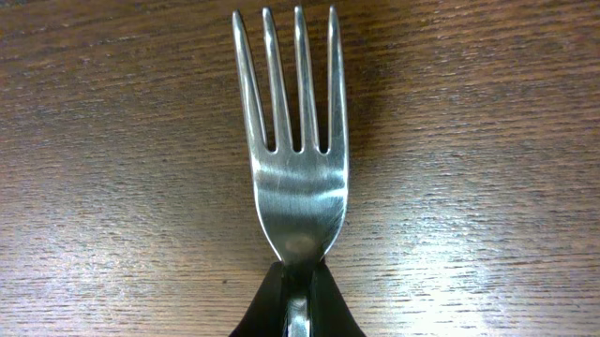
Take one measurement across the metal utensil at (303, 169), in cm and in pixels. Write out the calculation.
Actual span ~ 2.5 cm
Endpoints: (252, 175), (348, 165)
Span in pixels = sqrt((348 - 252)**2 + (175 - 165)**2) = 97 px
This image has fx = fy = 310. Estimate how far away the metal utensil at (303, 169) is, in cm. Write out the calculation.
Depth = focal length * actual span / span in pixels = 310 * 2.5 / 97 = 8.0 cm
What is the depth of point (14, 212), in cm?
10.4
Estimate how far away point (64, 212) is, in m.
0.101
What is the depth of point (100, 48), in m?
0.080
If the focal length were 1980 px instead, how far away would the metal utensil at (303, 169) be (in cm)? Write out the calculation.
Depth = focal length * actual span / span in pixels = 1980 * 2.5 / 97 = 51.0 cm
